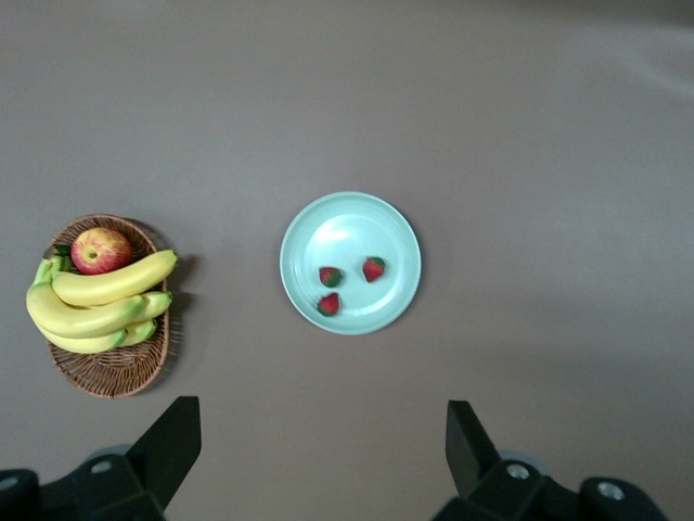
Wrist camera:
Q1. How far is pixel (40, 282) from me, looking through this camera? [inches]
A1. Roughly 23.2 in.

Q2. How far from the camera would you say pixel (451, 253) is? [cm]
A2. Roughly 59.6 cm.

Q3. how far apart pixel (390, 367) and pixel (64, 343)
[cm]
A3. Roughly 46.0 cm.

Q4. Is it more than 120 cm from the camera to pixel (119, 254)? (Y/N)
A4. N.

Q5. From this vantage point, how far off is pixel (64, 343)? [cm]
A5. Roughly 57.9 cm.

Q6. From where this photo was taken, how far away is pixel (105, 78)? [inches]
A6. Roughly 25.1 in.

